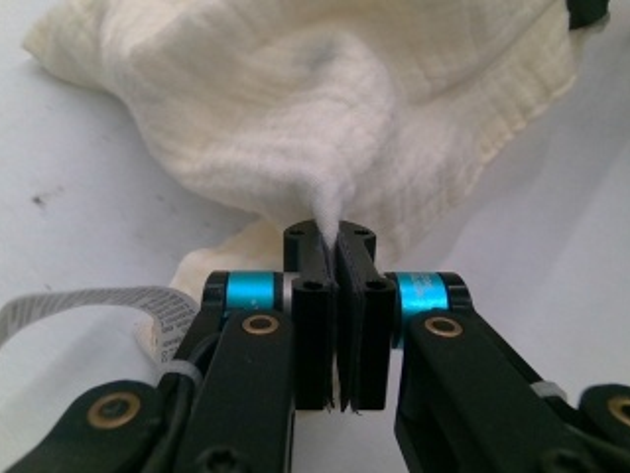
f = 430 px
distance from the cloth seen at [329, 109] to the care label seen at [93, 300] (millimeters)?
105
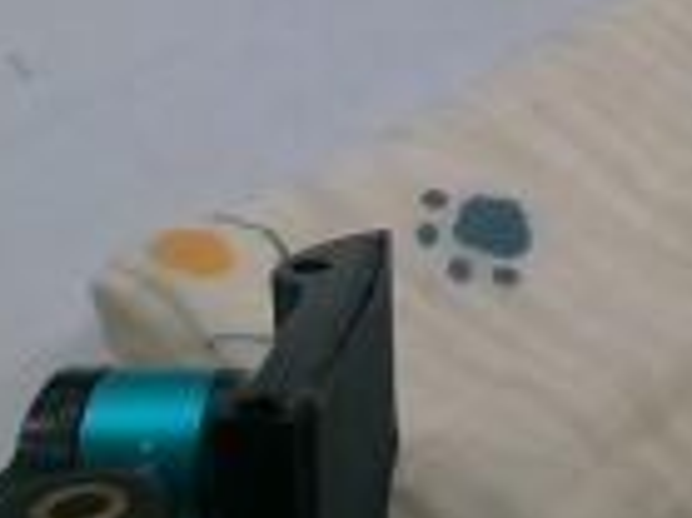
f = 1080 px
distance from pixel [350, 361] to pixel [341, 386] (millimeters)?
3
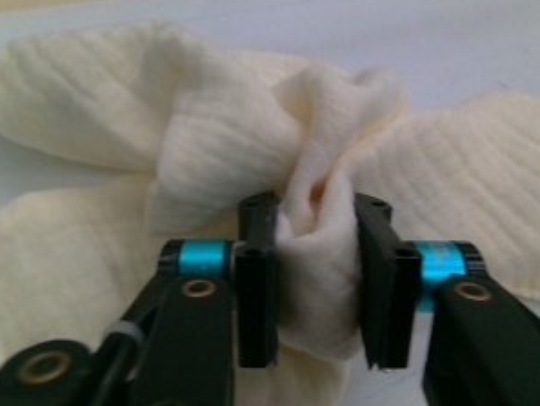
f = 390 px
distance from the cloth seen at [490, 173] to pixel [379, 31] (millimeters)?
138
